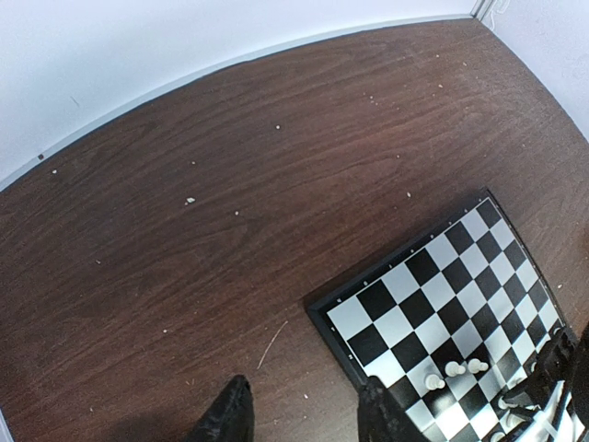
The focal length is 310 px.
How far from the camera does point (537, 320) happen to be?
0.300 metres

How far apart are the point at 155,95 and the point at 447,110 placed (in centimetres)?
42.6

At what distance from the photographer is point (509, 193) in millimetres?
375

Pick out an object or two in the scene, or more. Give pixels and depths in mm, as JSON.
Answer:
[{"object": "table", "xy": [230, 184], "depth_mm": 336}]

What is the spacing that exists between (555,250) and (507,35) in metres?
0.559

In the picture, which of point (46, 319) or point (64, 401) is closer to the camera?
point (64, 401)

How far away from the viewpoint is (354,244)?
328mm

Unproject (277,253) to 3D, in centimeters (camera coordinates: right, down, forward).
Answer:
(-2.6, 2.4, 31.6)

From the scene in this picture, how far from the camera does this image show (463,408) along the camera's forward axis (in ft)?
0.855

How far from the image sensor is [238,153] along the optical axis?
351 mm

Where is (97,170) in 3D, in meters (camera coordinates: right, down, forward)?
(-0.258, -0.075, 0.327)

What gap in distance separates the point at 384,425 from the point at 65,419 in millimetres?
364

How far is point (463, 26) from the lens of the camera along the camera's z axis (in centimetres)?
52.1

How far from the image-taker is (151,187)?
1.070ft

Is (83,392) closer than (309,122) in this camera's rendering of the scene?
Yes

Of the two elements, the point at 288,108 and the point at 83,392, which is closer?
the point at 83,392

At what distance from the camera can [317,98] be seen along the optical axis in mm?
391

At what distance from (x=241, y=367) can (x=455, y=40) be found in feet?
2.173
